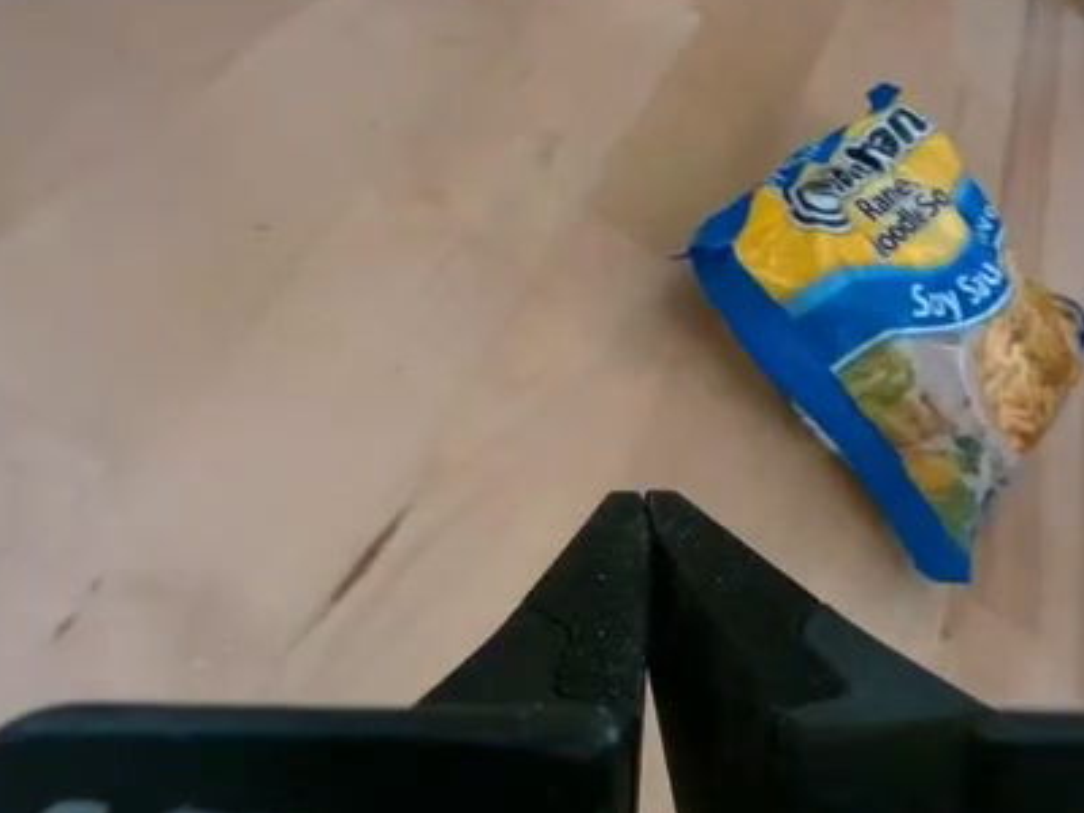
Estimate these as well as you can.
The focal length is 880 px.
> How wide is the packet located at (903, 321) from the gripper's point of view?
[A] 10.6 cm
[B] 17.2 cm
A
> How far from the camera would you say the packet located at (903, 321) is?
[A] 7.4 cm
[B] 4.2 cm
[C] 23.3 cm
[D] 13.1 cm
C
